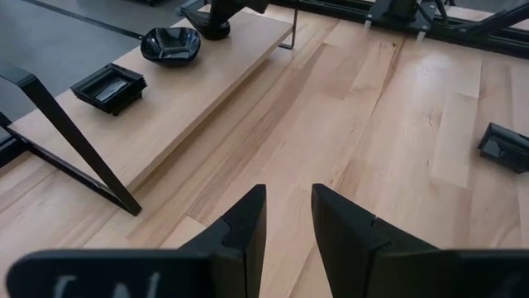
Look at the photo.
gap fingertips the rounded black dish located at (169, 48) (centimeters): 35.7
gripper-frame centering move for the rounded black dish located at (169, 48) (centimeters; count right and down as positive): (-15.2, -6.4)
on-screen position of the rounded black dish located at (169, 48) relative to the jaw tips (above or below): above
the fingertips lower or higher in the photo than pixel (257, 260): higher
